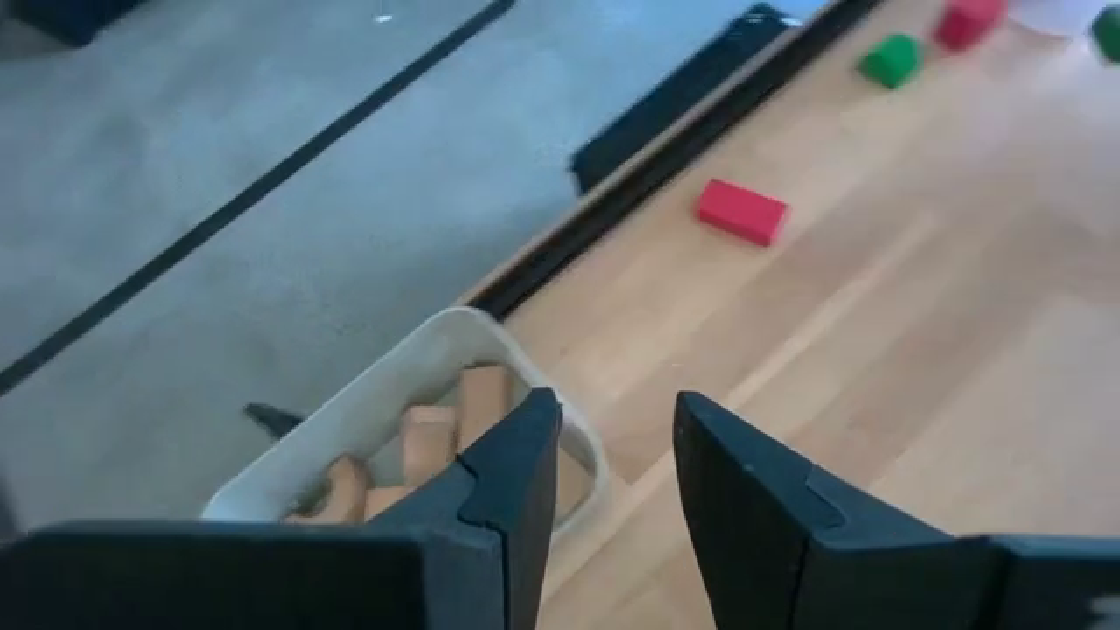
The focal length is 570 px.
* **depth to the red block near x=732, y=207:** 40.6 centimeters
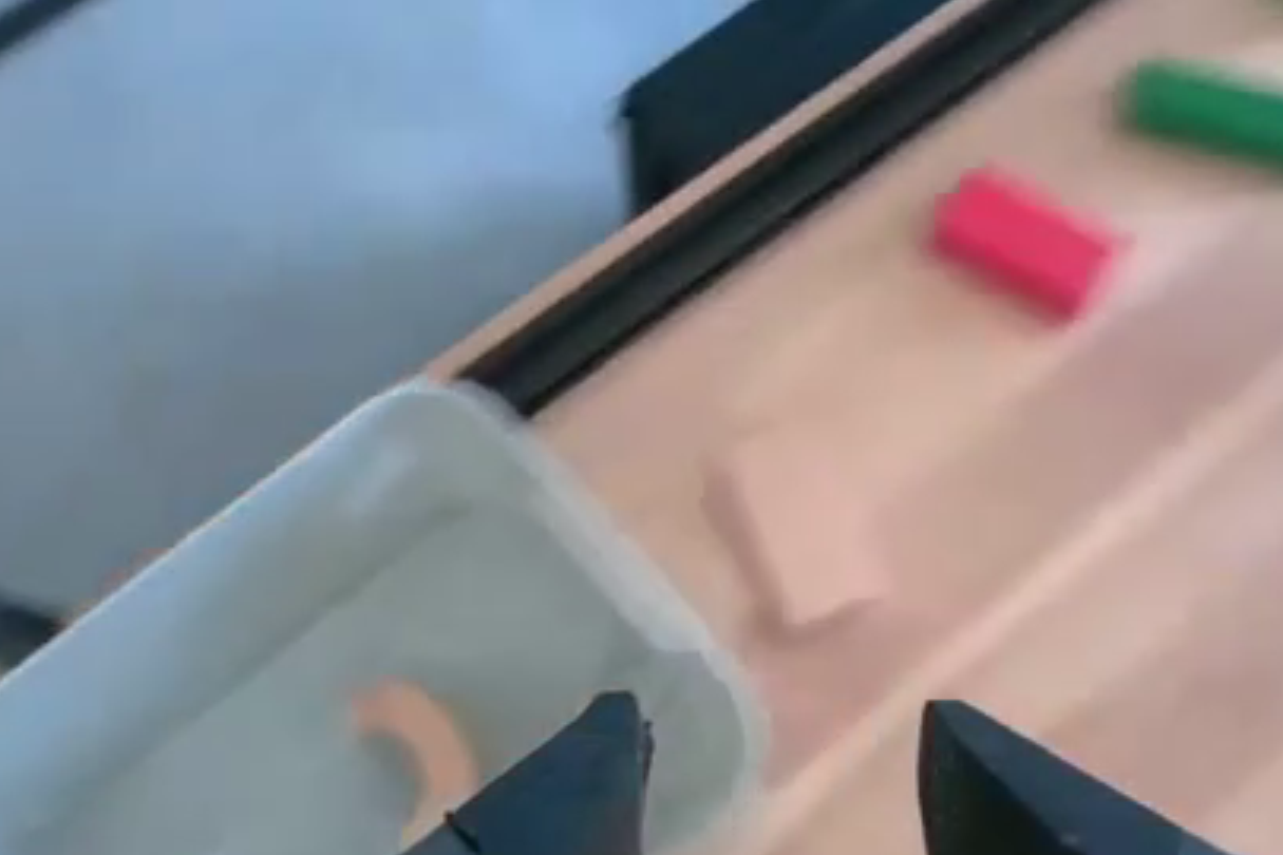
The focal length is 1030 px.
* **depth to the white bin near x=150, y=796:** 31.5 centimeters
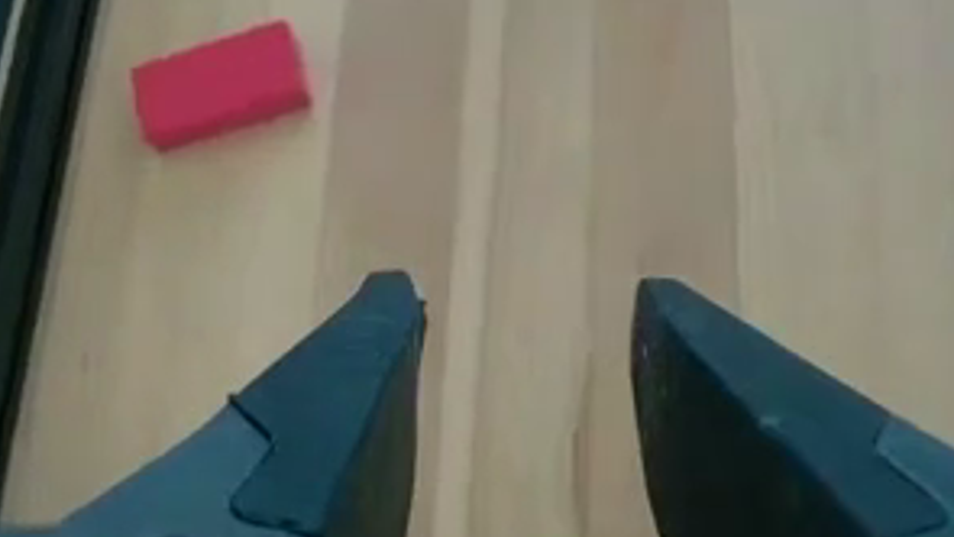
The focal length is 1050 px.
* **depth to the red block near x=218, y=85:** 37.8 centimeters
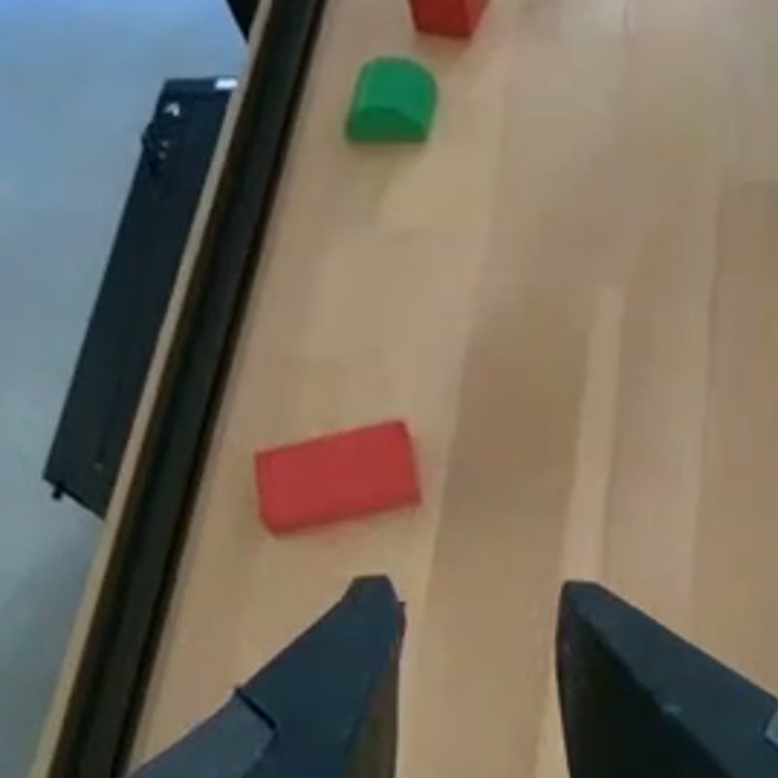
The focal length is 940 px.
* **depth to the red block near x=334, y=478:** 35.6 centimeters
